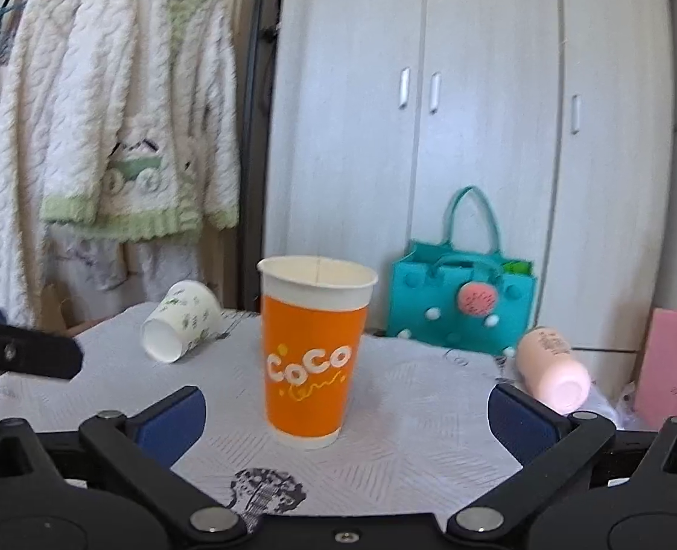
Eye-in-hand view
<question>quick check: the tall pale wardrobe at pixel (473,156) or the fluffy white robe at pixel (129,126) closer to cam?</question>
<answer>the fluffy white robe</answer>
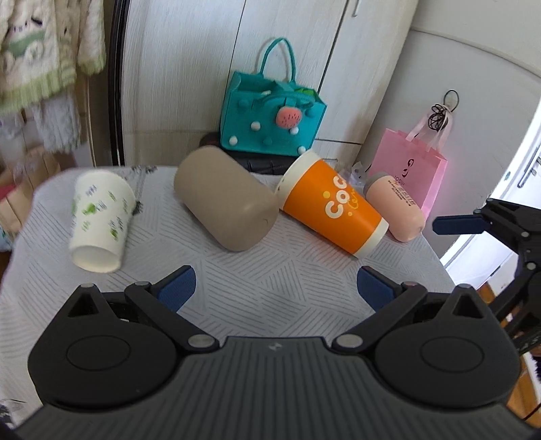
<question>quick check: the surface at (266,310) or the surface at (387,78) closer to cam?</question>
<answer>the surface at (266,310)</answer>
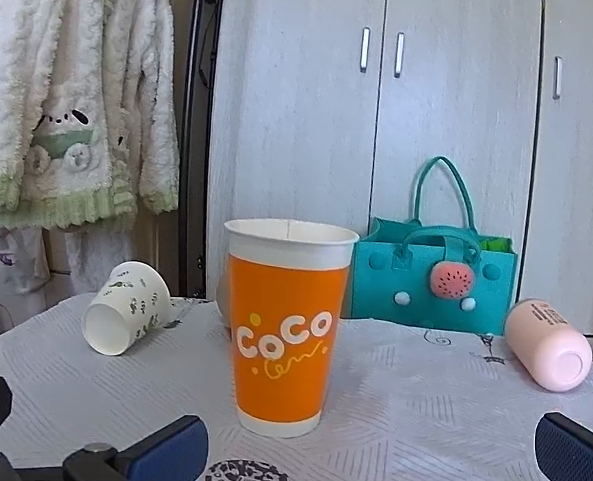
<question>quick check: the surface at (406,357) or the wardrobe at pixel (431,32) closer to cam?</question>
<answer>the surface at (406,357)</answer>
